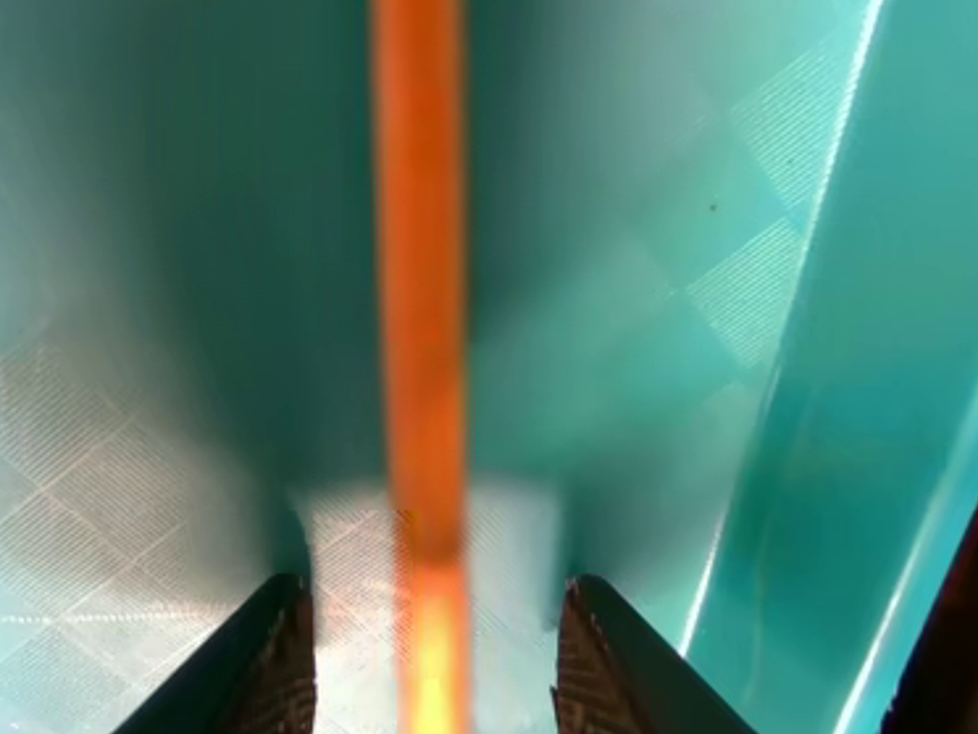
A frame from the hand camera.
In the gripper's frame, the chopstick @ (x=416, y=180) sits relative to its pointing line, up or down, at 0.050 meters up.
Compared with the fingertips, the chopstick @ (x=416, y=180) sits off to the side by 0.001 meters left.
